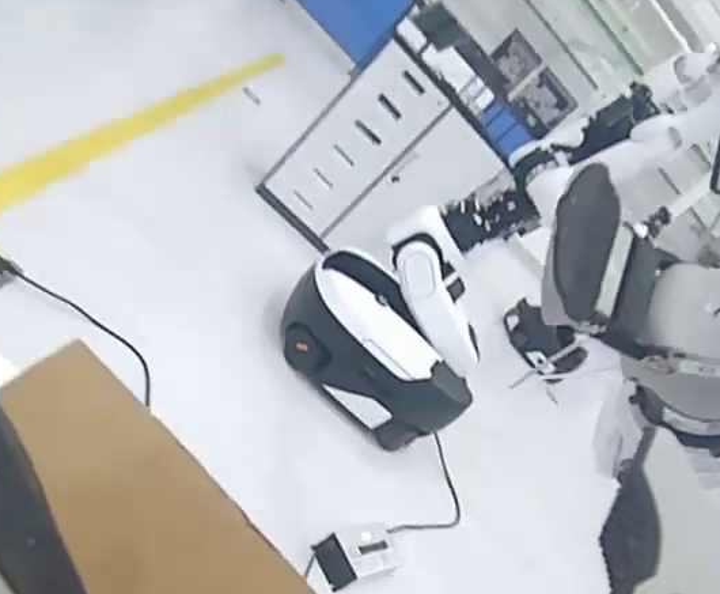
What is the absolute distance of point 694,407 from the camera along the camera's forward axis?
290 millimetres

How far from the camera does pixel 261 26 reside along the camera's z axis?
17.431 ft

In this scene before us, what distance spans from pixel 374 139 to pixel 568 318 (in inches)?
105.41

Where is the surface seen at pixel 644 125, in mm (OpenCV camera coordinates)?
(733, -437, 1792)

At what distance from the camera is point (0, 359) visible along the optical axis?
1.689 ft

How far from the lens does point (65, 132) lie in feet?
7.00

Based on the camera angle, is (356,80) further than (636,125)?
Yes

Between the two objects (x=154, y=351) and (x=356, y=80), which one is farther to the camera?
(x=356, y=80)

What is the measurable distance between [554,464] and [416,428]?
159.7 cm

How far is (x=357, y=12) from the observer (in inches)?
259.77

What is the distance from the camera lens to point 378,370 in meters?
2.06

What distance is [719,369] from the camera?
26.3 centimetres

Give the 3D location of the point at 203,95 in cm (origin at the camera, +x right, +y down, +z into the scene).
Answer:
(-77.6, -98.9, 334.4)

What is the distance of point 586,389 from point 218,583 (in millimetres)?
4984

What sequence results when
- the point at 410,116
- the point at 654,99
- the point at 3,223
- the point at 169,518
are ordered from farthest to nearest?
1. the point at 410,116
2. the point at 654,99
3. the point at 3,223
4. the point at 169,518

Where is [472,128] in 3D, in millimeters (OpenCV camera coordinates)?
(442, -658, 2731)

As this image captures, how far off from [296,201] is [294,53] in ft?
9.38

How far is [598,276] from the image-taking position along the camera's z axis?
252 mm

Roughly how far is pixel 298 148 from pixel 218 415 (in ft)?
5.18

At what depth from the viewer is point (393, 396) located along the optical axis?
208.5 cm

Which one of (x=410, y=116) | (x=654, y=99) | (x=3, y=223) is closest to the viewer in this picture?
(x=3, y=223)

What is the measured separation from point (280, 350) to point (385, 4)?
527.9 cm
